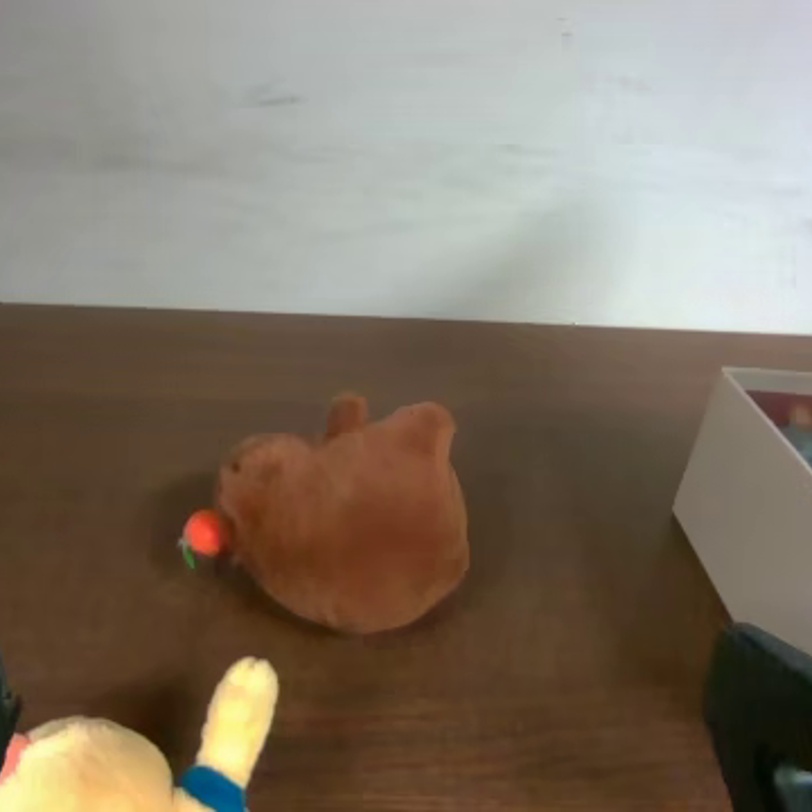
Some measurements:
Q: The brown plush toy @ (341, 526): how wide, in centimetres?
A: ~11.0 centimetres.
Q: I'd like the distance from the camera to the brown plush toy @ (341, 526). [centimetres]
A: ~29.7 centimetres.
